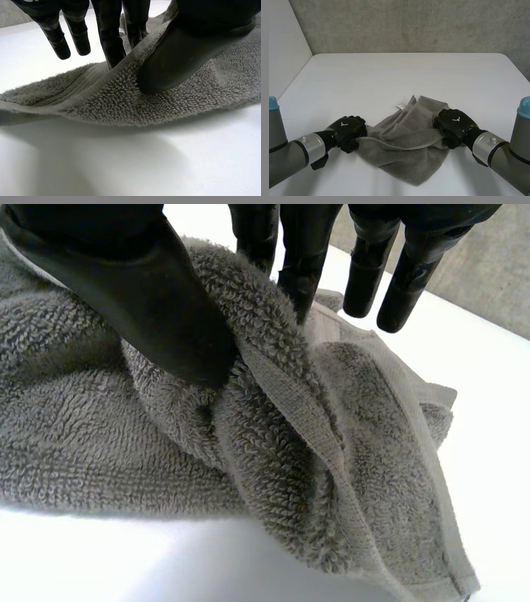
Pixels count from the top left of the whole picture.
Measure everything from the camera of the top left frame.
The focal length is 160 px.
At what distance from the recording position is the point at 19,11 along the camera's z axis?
1.883 feet

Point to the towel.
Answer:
[196,102]
